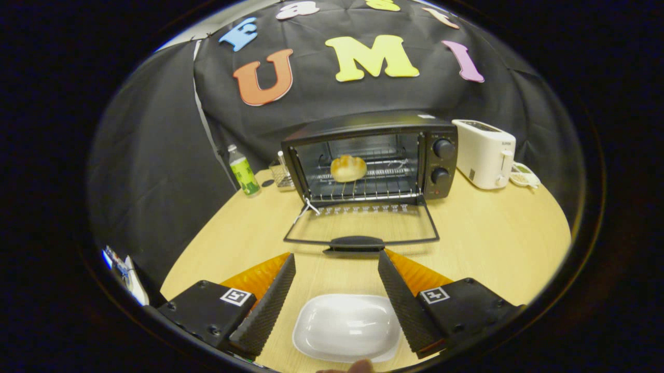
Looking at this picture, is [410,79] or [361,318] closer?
[361,318]

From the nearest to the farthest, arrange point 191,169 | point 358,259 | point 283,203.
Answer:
point 358,259 → point 283,203 → point 191,169

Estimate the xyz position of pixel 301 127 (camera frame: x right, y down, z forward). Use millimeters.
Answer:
(-139, -300, 621)

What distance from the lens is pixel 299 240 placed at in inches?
10.46

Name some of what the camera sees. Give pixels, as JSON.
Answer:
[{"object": "person", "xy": [360, 367]}]

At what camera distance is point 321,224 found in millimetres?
350

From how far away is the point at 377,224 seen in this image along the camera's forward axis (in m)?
0.312

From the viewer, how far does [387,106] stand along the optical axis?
53.1cm

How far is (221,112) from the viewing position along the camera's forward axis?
59.5 cm

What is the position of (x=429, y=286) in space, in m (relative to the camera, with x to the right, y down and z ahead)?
(0.057, 0.065, 0.077)

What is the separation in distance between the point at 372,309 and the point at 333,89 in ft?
2.376

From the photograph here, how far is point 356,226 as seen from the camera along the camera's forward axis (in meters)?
0.321

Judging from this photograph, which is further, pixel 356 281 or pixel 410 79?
pixel 410 79

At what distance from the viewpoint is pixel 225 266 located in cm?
28.5

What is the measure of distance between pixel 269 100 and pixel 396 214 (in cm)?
68.2

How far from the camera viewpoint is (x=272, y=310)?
0.240 ft

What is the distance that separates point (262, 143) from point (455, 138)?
2.363 feet

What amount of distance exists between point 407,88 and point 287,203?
24.89 inches
